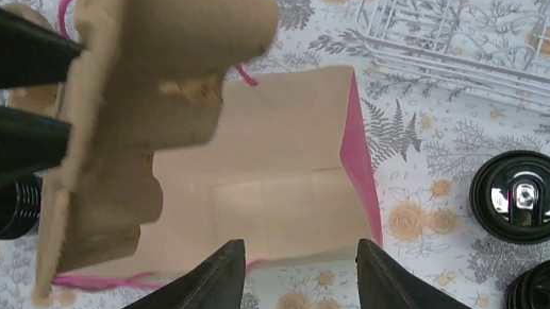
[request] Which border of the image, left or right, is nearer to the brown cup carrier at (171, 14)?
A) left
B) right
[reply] A
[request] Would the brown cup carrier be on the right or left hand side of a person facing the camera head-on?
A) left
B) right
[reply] B
